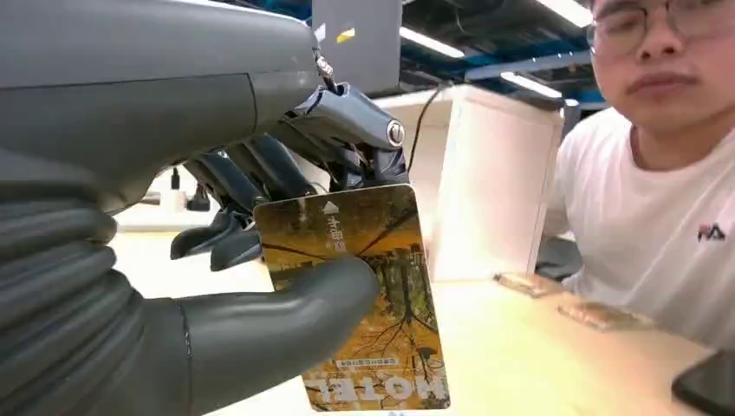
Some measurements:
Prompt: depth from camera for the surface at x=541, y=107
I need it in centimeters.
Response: Somewhere near 51.3 cm.

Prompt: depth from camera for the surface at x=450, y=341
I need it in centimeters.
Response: Somewhere near 31.0 cm.

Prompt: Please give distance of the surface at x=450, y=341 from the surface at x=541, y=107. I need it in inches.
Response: approx 14.4 in

